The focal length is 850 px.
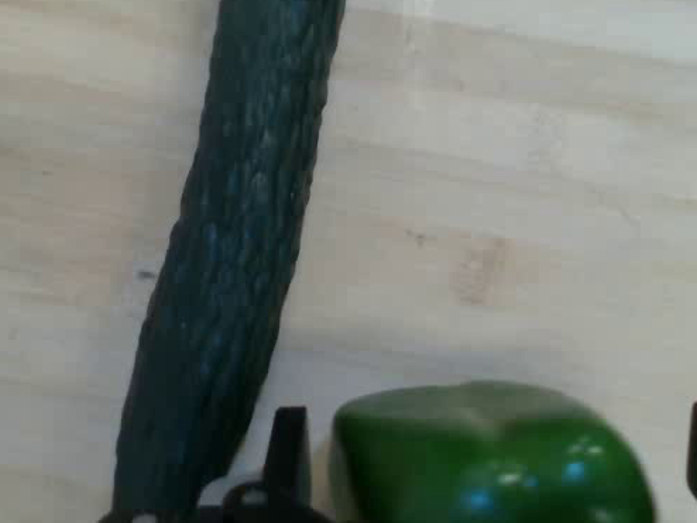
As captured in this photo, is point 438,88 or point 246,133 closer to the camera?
point 246,133

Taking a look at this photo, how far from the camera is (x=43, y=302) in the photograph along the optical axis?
249mm

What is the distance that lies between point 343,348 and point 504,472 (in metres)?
0.101

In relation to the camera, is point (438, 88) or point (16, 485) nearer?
point (16, 485)

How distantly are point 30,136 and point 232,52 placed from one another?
0.245ft

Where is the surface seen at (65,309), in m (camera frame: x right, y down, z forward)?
(-0.083, 0.014, 0.249)

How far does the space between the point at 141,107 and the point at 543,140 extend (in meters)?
0.129

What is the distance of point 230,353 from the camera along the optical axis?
208 millimetres

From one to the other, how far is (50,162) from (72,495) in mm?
103

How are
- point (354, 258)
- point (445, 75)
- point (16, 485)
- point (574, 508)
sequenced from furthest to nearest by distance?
point (445, 75), point (354, 258), point (16, 485), point (574, 508)

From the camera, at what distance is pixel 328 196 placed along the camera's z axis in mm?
267

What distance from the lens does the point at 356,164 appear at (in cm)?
27.2

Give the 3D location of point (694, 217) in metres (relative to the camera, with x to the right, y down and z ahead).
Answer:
(0.107, -0.013, 0.268)

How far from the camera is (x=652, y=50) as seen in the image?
0.289 meters

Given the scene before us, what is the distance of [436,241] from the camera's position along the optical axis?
0.263 metres

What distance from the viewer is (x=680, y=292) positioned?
0.852ft

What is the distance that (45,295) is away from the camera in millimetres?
250

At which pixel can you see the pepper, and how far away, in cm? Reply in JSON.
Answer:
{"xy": [500, 475], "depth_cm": 15.4}
